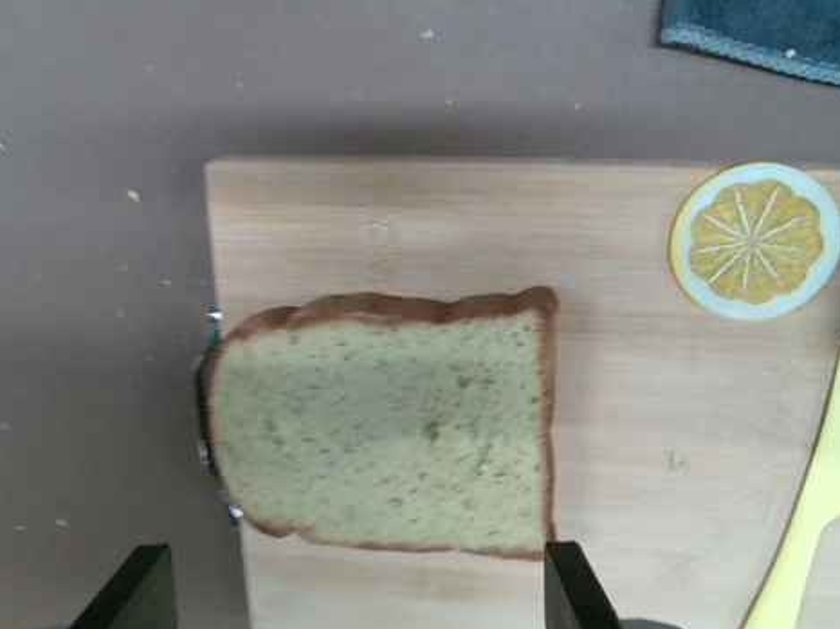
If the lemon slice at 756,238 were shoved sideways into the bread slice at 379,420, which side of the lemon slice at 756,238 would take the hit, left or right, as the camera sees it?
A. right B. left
B.
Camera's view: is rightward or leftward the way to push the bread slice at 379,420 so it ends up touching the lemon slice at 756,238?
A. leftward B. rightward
B.
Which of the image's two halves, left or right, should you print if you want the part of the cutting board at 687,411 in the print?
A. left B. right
B.
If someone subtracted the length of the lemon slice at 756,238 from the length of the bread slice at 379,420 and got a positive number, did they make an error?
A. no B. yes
A.
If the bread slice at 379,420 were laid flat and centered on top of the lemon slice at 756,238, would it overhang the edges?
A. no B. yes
B.
